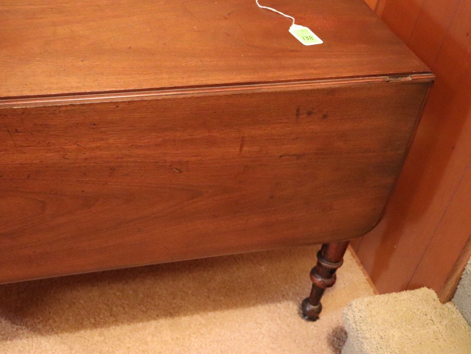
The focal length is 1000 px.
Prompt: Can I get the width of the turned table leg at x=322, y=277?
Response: 0.06m

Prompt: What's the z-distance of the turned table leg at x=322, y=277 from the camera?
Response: 2.15m

